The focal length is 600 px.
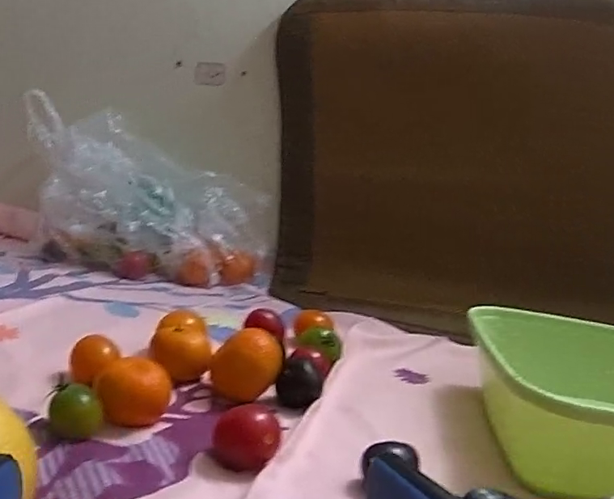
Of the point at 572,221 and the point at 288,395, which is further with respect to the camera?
the point at 572,221

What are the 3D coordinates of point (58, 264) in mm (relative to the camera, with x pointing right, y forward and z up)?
(-254, 583, -13)

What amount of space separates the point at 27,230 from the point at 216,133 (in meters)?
0.263

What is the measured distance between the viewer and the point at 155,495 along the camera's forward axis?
21.8 centimetres

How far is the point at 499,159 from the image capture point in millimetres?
539

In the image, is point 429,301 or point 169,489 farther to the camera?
point 429,301

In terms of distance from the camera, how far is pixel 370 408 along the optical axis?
0.333 metres

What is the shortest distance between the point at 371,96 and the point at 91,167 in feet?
0.959

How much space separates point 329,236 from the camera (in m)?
0.601

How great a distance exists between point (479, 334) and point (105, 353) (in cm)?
20.7

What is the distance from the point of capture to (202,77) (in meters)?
0.628

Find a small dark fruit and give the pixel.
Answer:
(392, 449)

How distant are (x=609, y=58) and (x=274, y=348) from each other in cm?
42.3

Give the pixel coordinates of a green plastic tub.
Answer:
(610,408)

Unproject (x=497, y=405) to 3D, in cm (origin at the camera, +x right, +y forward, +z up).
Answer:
(10.2, 29.6, -7.7)

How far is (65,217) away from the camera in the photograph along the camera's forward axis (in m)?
0.549

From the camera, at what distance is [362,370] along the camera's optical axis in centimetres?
39.0

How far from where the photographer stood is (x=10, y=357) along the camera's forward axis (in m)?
0.325

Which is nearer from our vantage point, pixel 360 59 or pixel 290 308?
pixel 290 308
